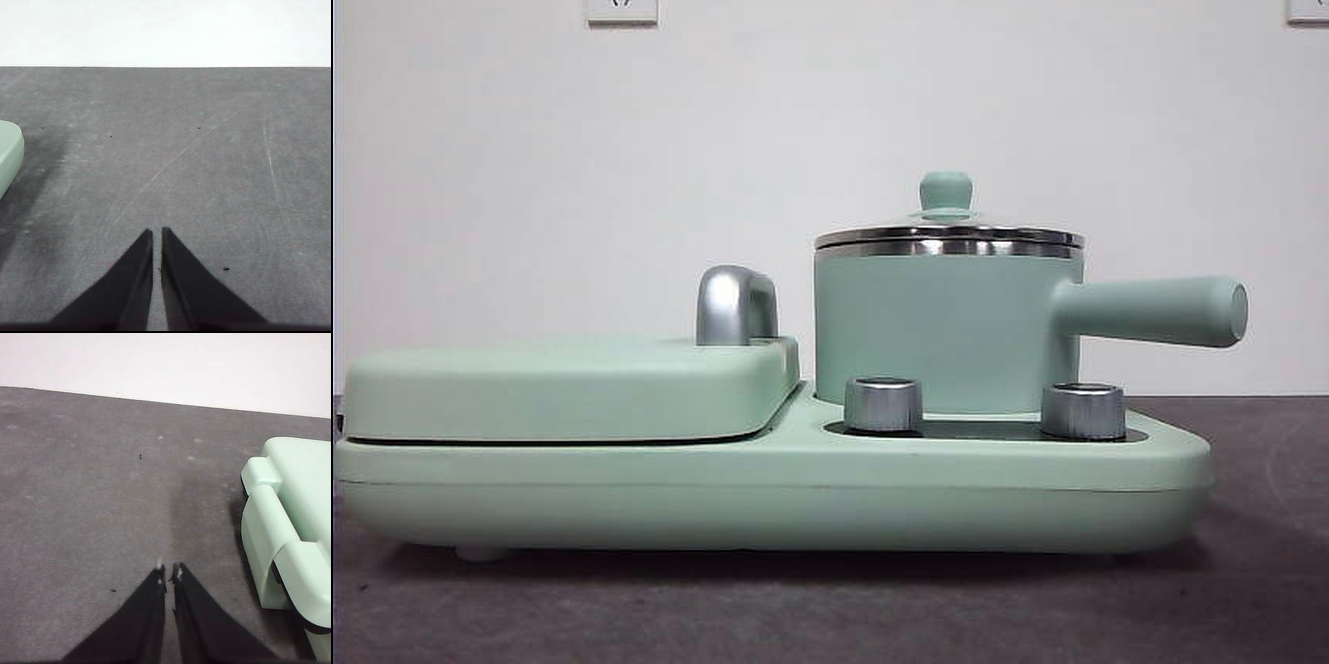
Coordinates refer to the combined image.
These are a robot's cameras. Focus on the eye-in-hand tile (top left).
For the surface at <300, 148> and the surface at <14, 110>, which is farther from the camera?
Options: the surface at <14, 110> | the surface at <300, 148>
the surface at <14, 110>
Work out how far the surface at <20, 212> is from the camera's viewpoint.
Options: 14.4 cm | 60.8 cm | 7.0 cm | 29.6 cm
29.6 cm
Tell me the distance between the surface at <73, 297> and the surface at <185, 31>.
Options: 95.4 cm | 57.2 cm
57.2 cm
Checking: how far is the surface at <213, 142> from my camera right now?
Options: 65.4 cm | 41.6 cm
41.6 cm
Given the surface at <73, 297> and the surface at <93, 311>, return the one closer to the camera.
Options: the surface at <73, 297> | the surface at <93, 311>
the surface at <93, 311>
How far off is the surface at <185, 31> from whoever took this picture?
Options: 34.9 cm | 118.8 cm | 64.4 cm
64.4 cm
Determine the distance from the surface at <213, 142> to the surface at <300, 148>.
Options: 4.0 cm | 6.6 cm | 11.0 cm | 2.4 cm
11.0 cm
